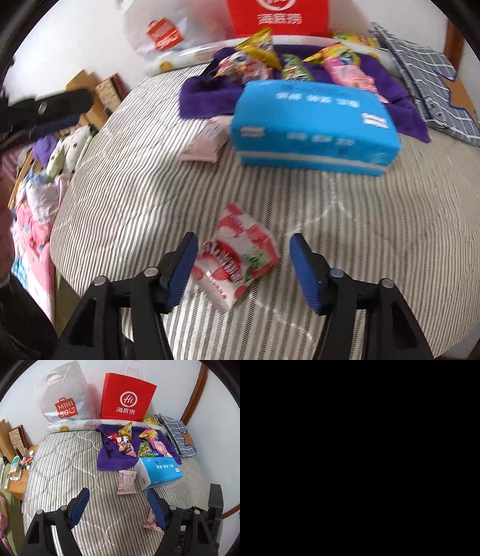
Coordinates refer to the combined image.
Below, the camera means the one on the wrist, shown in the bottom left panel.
Q1. Looking at the picture, what's the actual width of the pale pink packet @ 126,482?
a. 0.8in b. 3.6in c. 0.4in d. 1.7in
A1. d

Q2. please estimate depth for the red paper bag @ 127,397
a. 24.9in b. 13.6in c. 7.4in d. 45.8in
A2. b

Q3. Along the viewing direction, how far away is the striped mattress @ 62,465?
a. 3.8in b. 6.2in c. 10.2in
A3. c

Q4. I want to know how far the pale pink packet @ 126,482 is from the red paper bag @ 127,397.
a. 14.5in b. 25.2in
A4. a

